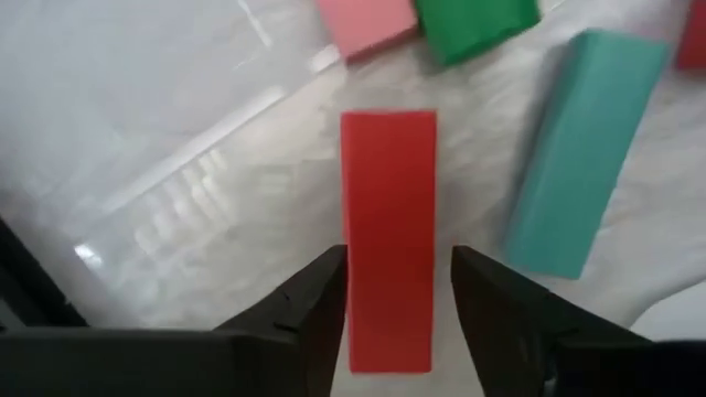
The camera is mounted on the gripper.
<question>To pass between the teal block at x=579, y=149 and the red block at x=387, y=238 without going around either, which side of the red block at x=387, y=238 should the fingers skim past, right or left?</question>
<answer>right</answer>
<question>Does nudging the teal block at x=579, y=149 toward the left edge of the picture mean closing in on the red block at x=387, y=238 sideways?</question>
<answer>yes</answer>
